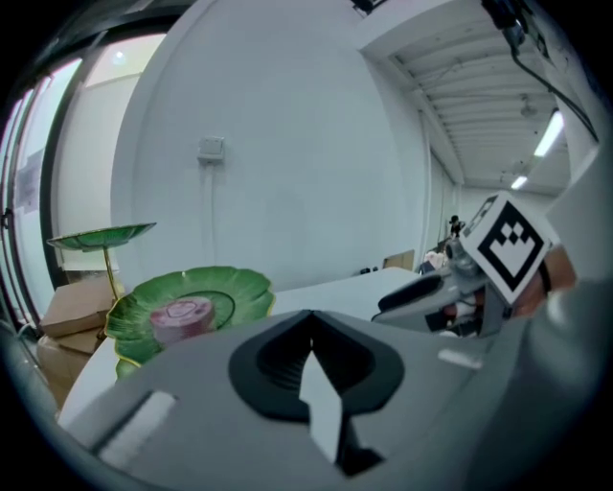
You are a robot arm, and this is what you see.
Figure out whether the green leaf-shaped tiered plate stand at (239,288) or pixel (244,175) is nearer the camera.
The green leaf-shaped tiered plate stand at (239,288).

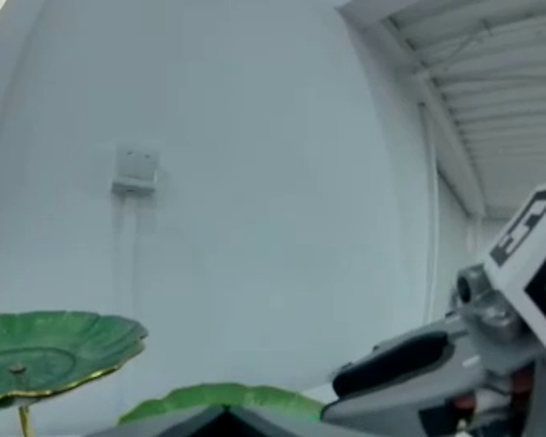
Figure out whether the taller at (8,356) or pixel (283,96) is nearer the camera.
The taller at (8,356).

